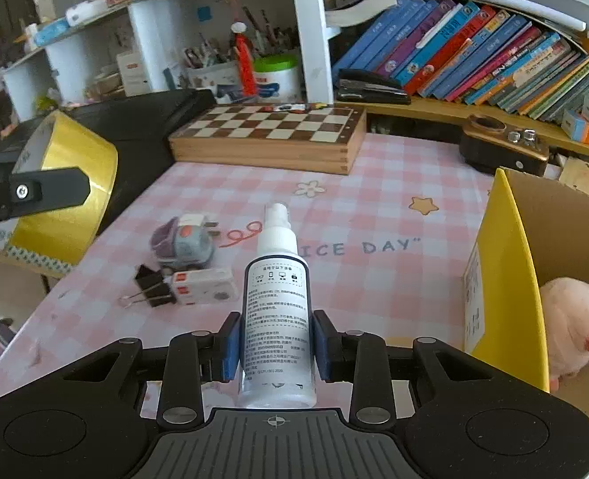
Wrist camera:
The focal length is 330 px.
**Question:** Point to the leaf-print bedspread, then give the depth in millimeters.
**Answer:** I can't answer that: there isn't a leaf-print bedspread in the photo.

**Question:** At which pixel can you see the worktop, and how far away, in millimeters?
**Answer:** (365, 287), 293 millimeters

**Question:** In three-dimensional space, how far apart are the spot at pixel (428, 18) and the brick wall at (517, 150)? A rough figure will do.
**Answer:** I don't see any brick wall in this image.

